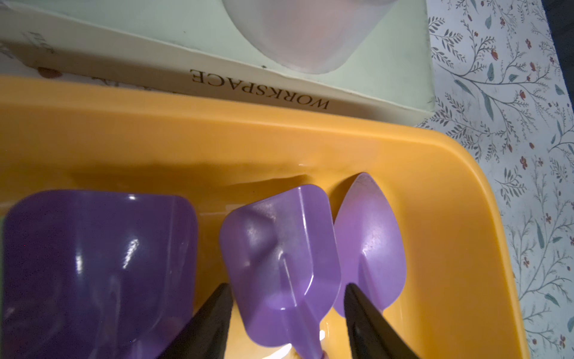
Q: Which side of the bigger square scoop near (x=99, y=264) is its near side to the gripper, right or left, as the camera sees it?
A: right
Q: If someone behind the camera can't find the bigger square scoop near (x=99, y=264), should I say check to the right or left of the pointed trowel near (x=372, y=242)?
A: left
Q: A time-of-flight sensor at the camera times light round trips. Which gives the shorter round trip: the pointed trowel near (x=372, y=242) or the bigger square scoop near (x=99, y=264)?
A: the bigger square scoop
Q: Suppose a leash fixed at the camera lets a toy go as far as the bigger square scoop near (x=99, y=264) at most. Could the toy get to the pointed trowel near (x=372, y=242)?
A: no
